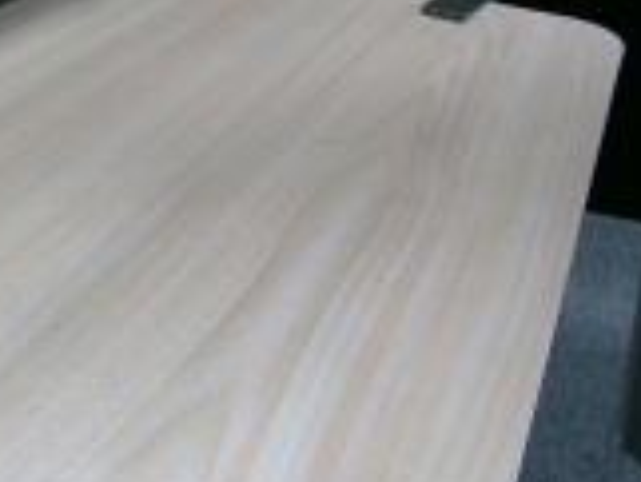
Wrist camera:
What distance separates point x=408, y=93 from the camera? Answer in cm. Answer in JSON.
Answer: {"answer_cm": 31.0}
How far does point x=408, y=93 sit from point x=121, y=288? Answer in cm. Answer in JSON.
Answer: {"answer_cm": 15.2}
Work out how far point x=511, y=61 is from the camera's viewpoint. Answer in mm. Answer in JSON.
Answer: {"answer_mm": 350}
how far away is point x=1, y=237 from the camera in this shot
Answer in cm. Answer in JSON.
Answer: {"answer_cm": 20.4}
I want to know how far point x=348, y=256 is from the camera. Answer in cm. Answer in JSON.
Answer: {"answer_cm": 21.9}
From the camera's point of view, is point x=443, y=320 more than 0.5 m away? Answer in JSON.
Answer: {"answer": false}
